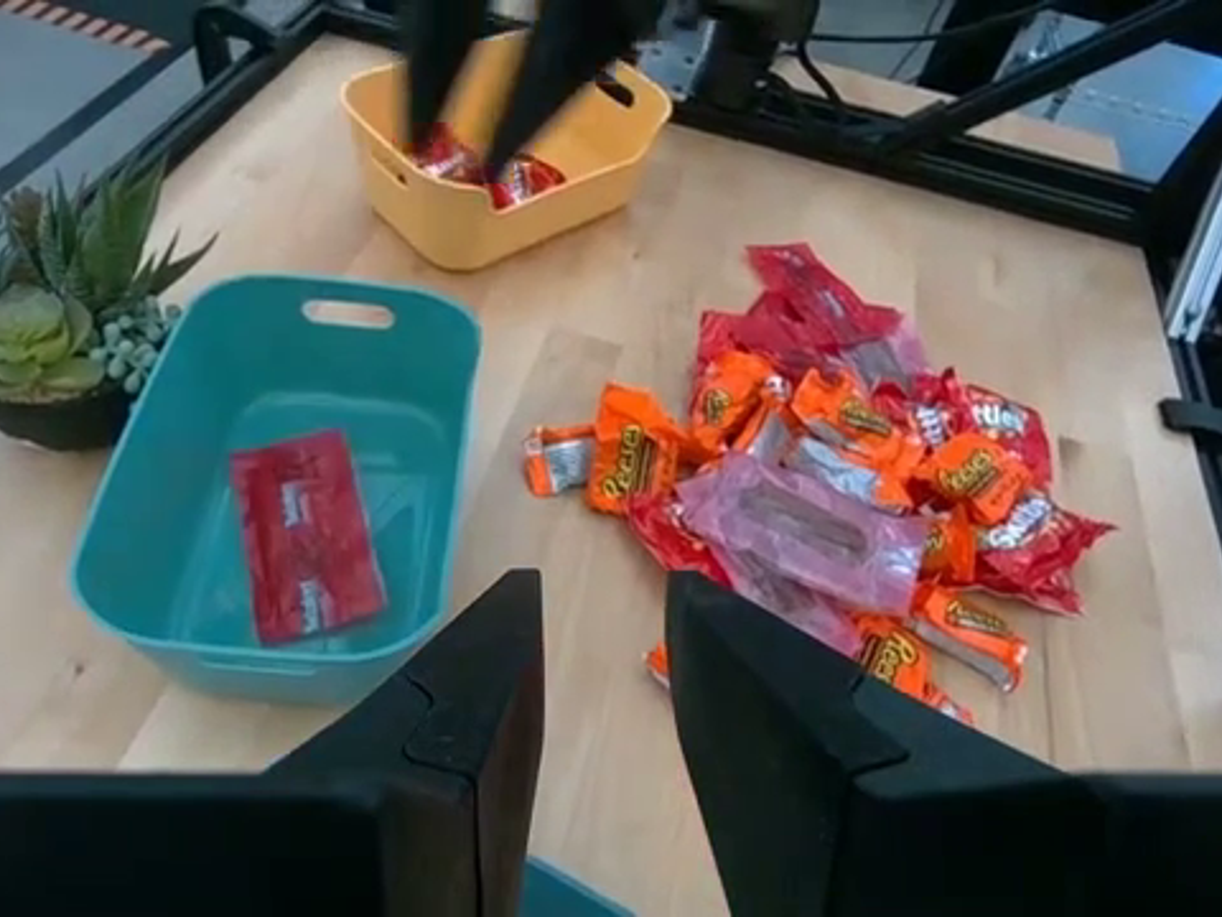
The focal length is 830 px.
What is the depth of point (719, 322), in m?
0.506
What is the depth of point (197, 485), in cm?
40.7
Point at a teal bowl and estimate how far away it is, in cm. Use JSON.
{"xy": [306, 355], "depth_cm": 45.1}
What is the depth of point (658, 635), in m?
0.408
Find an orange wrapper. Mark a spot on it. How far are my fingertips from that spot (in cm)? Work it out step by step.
Where the fingertips would meet: at (618, 610), depth ≈ 11.0 cm
Orange wrapper: at (640, 434), depth ≈ 43.5 cm
Forward = object depth - fingertip depth = 43.5 - 11.0 = 32.5 cm
Right of the fingertips ≈ 4.2 cm
Down from the fingertips ≈ -3.6 cm
Straight-line distance = √(forward² + right² + down²) = √(32.5² + 4.2² + (-3.6)²) = 33.0 cm
